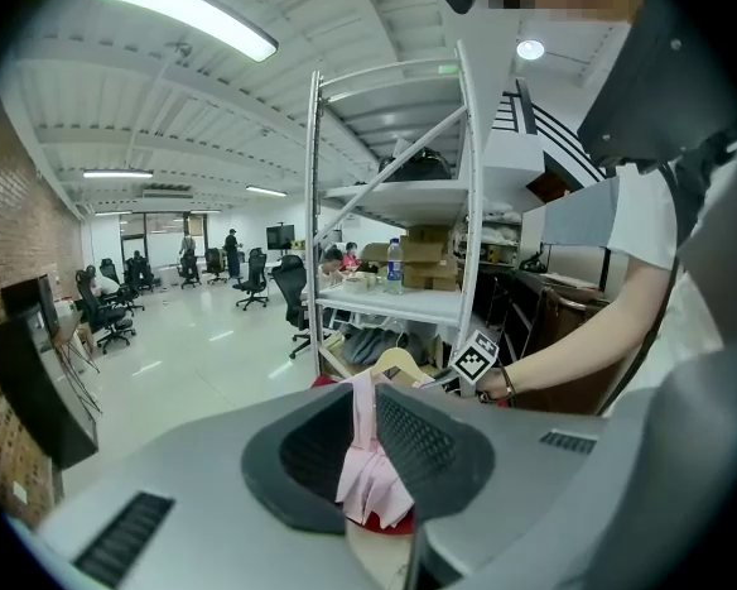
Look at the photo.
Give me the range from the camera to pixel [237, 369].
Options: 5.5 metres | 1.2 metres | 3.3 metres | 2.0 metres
2.0 metres
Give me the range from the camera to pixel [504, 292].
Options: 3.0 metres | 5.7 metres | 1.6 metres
3.0 metres
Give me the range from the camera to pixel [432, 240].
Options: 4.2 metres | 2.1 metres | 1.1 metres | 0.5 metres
2.1 metres
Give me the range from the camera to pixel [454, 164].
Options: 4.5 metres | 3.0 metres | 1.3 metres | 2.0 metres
1.3 metres
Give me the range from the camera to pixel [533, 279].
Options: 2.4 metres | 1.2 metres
1.2 metres
